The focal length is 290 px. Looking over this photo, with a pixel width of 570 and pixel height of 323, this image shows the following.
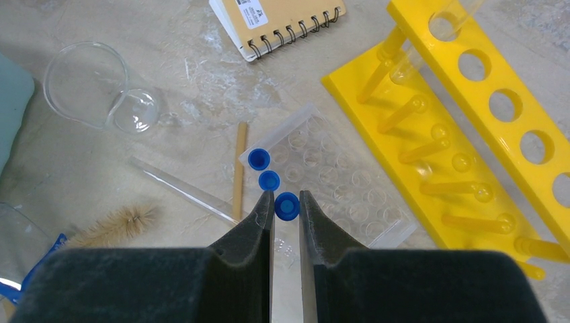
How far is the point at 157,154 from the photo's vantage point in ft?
0.861

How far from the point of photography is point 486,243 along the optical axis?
0.247 meters

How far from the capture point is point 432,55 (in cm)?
18.5

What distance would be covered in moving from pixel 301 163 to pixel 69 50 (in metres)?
0.242

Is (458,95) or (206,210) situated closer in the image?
(458,95)

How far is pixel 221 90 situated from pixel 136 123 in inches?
3.28

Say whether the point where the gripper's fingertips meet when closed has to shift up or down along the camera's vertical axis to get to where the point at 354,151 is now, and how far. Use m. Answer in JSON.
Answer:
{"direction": "up", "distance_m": 0.028}

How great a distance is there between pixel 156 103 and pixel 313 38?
160 millimetres

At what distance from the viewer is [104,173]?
259 mm

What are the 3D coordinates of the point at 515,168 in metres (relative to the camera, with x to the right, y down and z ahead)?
(0.139, 0.001, 0.178)

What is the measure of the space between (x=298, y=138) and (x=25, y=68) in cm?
26.1

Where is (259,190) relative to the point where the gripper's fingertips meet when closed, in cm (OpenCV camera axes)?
(-2.6, 0.6, 11.2)

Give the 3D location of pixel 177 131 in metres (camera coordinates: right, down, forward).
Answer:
(-0.103, -0.032, 0.265)

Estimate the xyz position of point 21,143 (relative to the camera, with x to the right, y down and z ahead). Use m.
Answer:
(-0.241, -0.020, 0.259)

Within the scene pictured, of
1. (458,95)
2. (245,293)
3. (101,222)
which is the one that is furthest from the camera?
(101,222)

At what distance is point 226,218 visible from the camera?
10.14 inches

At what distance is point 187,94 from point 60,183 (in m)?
0.137

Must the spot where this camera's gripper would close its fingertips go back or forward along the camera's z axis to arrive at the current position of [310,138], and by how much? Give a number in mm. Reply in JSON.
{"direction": "forward", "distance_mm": 118}

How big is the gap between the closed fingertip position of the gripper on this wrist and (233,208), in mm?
120

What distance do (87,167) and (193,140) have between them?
0.097 m

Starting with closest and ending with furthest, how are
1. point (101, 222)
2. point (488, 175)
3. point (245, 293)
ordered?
point (245, 293)
point (101, 222)
point (488, 175)

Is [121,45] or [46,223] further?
[121,45]

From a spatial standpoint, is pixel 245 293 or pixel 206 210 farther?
pixel 206 210

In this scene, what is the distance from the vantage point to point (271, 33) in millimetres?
265

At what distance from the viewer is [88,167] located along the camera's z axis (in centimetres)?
25.9

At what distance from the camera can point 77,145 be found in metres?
0.261

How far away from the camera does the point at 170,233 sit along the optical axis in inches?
10.02
